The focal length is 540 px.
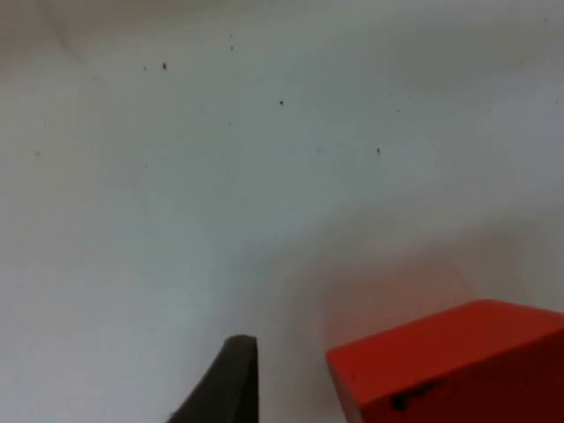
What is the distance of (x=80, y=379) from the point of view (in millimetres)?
149

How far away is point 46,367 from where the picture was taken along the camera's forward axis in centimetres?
14.9

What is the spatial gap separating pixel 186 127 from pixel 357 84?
0.051 metres

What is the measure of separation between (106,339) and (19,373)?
2.5 centimetres

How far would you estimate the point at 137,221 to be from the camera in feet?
0.496

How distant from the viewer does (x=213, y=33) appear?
15.4cm

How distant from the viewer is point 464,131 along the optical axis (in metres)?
0.158

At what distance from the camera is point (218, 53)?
15.4 centimetres

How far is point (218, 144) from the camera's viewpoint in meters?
0.153

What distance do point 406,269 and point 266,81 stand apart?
68mm

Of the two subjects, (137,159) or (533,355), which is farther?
(137,159)

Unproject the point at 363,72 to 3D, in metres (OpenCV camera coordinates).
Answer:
(0.024, -0.045, 0.156)

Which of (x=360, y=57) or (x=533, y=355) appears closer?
(x=533, y=355)

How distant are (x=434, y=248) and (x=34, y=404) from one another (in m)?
0.120

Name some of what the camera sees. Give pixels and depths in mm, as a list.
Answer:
- red block (454, 365): 107 mm

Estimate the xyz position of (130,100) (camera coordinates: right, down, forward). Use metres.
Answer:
(-0.042, -0.035, 0.152)

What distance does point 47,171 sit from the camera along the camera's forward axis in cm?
15.0
